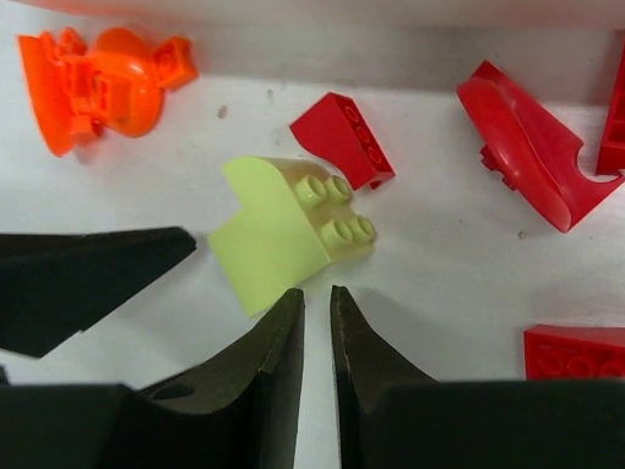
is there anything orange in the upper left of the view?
Yes, there's an orange plastic piece up there.

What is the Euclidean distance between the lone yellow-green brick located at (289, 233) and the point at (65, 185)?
approx 16.9 cm

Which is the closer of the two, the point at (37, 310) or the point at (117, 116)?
That's the point at (37, 310).

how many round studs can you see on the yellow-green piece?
four studs

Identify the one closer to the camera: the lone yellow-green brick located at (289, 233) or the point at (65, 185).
the lone yellow-green brick located at (289, 233)

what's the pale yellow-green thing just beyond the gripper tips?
a toy building brick

